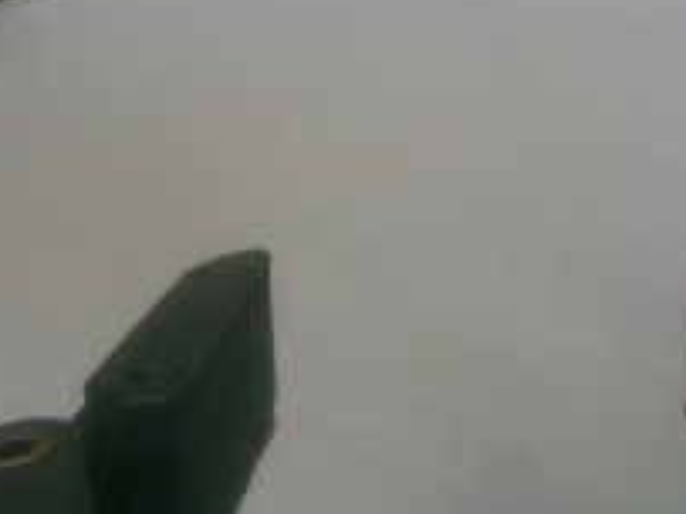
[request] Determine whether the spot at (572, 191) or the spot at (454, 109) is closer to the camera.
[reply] The spot at (572, 191)
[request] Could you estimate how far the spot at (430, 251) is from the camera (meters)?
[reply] 0.215 m
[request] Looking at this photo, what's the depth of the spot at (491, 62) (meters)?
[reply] 0.264 m
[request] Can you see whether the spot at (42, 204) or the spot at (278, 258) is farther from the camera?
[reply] The spot at (42, 204)
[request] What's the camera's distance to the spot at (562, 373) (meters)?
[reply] 0.181 m
